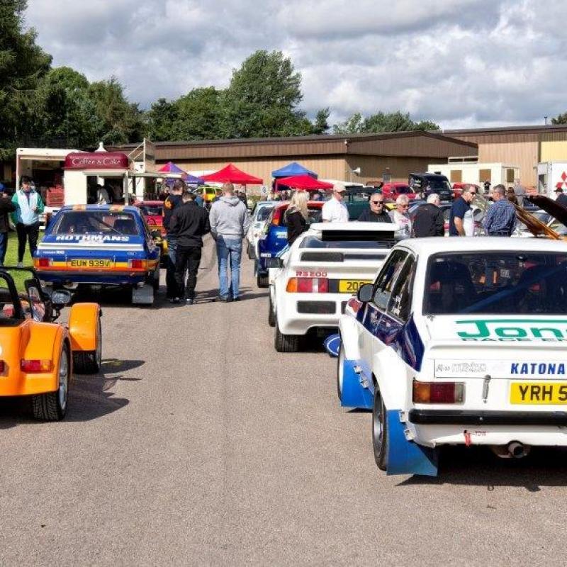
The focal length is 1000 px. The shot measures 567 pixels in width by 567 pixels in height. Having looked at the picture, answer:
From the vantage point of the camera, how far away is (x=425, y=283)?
248 inches

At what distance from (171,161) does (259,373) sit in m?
59.7

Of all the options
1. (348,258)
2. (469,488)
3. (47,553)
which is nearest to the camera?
(47,553)

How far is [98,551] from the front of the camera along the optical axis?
495 centimetres

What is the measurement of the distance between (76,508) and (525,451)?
2612mm

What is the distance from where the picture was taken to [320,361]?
11.1 metres

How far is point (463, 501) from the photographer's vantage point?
19.2 feet

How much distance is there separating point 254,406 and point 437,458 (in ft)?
8.63

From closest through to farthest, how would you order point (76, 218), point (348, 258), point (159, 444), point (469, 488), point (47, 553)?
point (47, 553) < point (469, 488) < point (159, 444) < point (348, 258) < point (76, 218)

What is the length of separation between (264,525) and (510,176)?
152 ft

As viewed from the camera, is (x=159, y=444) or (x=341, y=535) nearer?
(x=341, y=535)

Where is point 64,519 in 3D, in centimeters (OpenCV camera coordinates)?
(-119, 128, 547)

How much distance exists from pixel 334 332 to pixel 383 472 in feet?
17.4

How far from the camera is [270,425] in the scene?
7828 mm

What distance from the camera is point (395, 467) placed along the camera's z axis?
6.06 m

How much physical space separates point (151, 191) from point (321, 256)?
30.7 m

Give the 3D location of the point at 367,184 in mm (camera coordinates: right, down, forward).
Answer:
(4409, -5191, 52750)

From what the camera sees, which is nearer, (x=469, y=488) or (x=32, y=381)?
(x=469, y=488)

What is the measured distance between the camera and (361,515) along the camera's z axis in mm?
5562

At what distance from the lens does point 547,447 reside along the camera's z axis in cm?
683

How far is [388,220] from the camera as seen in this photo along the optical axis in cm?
1514

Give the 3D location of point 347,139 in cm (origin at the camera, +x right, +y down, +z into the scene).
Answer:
(400, -894, 6259)

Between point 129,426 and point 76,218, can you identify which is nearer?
point 129,426
